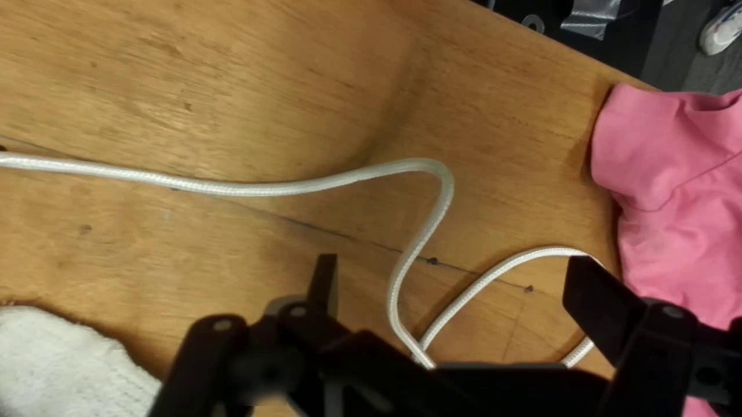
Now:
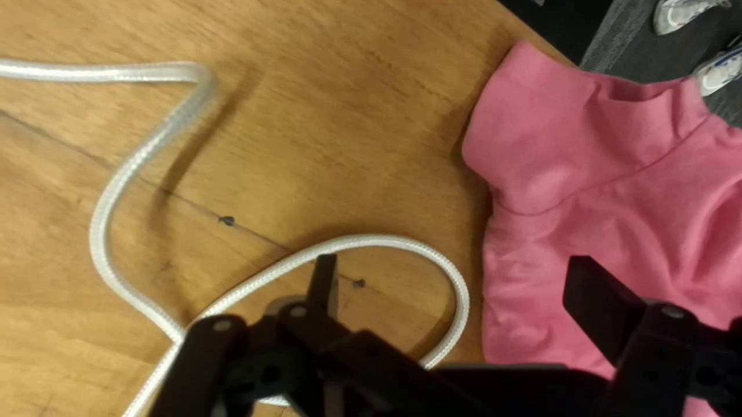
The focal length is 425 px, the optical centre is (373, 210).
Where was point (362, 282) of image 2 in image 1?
[530, 288]
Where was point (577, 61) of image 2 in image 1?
[636, 75]
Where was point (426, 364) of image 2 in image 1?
[590, 341]
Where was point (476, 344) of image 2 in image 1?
hidden
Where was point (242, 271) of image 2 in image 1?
[447, 296]
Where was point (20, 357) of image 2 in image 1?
hidden
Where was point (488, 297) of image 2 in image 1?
[629, 279]
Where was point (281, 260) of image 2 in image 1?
[472, 283]
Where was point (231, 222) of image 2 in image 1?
[435, 262]
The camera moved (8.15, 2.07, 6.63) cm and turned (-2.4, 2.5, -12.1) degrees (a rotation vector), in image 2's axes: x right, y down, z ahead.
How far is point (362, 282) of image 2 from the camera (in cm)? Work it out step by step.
In image 1: (530, 288)
Lens distortion: small
Without the rotation = (530, 288) rotated by (2.4, -2.5, 12.1) degrees = (491, 297)
Disparity in x = 491 − 362 = 129 px
Pixels from centre = 491 − 373 = 118 px
Depth = (focal length × move right − pixels from centre × move ahead) / disparity = (425 × 8.15 − 118 × 6.63) / 129 = (3463.75 − 782.34) / 129 = 2681.41 / 129 = 20.8 cm
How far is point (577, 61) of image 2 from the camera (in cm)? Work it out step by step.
In image 1: (636, 75)
Lens distortion: small
Without the rotation = (636, 75) rotated by (2.4, -2.5, 12.1) degrees = (638, 115)
Disparity in x = 638 − 577 = 61 px
Pixels from centre = 638 − 373 = 265 px
Depth = (focal length × move right − pixels from centre × move ahead) / disparity = (425 × 8.15 − 265 × 6.63) / 61 = (3463.75 − 1756.95) / 61 = 1706.8 / 61 = 28.0 cm
